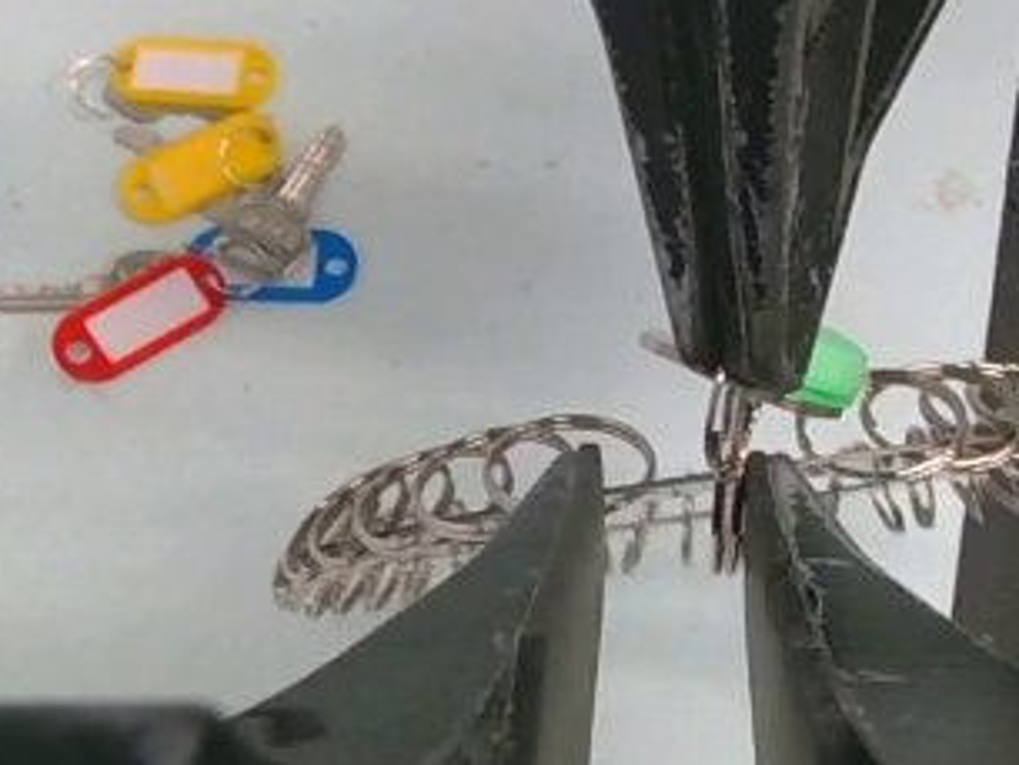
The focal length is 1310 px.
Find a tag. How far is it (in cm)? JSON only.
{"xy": [172, 302], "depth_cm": 35.8}
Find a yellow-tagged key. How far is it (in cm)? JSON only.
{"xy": [185, 175], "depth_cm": 37.4}
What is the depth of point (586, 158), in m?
0.392
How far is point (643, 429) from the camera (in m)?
0.361
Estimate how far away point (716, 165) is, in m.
0.127
